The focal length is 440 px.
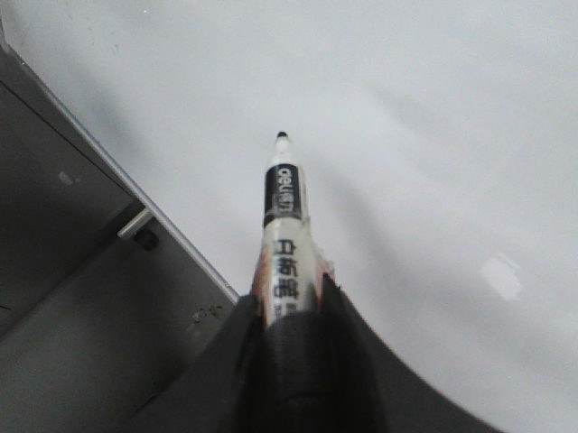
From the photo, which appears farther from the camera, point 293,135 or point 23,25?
point 23,25

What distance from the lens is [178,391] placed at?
0.234ft

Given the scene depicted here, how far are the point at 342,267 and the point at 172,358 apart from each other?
0.980m

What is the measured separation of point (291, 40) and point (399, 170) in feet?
0.349

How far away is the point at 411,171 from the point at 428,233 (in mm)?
37

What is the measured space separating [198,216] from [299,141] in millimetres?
187

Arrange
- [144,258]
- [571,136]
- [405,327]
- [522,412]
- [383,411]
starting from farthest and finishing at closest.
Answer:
[144,258], [405,327], [522,412], [571,136], [383,411]

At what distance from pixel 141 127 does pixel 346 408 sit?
450 mm

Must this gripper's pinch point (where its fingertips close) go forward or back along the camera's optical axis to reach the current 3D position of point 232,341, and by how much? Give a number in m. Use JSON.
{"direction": "back", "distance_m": 0.029}

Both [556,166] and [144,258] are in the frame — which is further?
[144,258]

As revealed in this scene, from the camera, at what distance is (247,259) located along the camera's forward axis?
41.1 cm

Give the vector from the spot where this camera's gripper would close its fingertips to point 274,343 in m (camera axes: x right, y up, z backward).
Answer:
(-0.005, 0.005, 0.029)

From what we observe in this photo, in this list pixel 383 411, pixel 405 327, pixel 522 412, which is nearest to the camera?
pixel 383 411

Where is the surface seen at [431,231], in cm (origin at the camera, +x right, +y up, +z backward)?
(8.1, -1.4, -25.1)

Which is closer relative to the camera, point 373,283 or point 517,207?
point 517,207

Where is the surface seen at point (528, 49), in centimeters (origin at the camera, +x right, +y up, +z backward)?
(10.1, 6.6, -18.7)

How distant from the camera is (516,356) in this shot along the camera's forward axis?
0.238 metres

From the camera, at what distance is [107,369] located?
1.177m

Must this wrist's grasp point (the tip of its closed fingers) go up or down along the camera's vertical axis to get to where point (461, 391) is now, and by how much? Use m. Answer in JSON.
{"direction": "down", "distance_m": 0.081}

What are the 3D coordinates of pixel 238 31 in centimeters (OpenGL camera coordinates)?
(-3.3, 12.1, -30.9)

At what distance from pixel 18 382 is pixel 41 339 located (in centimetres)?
11.5

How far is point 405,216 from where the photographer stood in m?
0.260

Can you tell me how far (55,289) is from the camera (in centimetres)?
130.0

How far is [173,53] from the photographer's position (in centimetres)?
37.5

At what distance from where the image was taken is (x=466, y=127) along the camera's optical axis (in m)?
0.217

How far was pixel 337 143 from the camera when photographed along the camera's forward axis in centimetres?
27.9

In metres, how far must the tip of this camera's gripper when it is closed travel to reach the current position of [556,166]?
0.147
